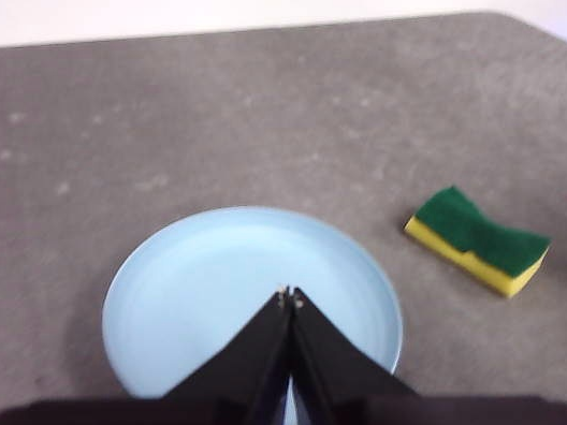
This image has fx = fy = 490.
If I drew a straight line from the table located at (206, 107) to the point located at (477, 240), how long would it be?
About 34.8 cm, straight-line.
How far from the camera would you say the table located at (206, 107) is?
Roughly 59.0 cm.
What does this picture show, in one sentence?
It shows a dark gripper in front of a light blue plate on a grey-brown table, with a green and yellow sponge nearby.
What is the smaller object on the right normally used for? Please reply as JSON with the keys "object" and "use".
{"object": "sponge", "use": "scrubbing and cleaning dishes or surfaces"}
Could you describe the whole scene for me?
A light blue, empty plate sits on a mottled grey-brown tabletop, with a yellow and green sponge to its right. The dark tips of a gripper reach in from the bottom of the view, in front of the plate. Beyond the far edge of the table there is a pale background.
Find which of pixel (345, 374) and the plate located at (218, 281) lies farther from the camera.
The plate located at (218, 281) is further away.
